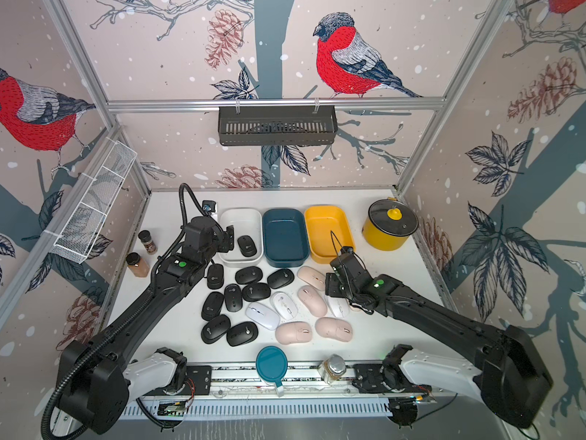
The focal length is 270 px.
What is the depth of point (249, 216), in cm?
106.5
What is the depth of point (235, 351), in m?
0.795
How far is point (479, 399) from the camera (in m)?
0.449
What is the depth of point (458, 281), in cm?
90.2
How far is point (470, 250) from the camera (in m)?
0.839
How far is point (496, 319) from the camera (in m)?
0.746
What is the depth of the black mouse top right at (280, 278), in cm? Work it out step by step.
Edges: (266, 283), (294, 274)
Real span ~ 10.1 cm
Apparent span = sqrt((294 - 266)**2 + (283 - 274)**2) = 29 px
Distance = focal length * real span / apparent span = 270 * 10.1 / 29 = 94.0 cm
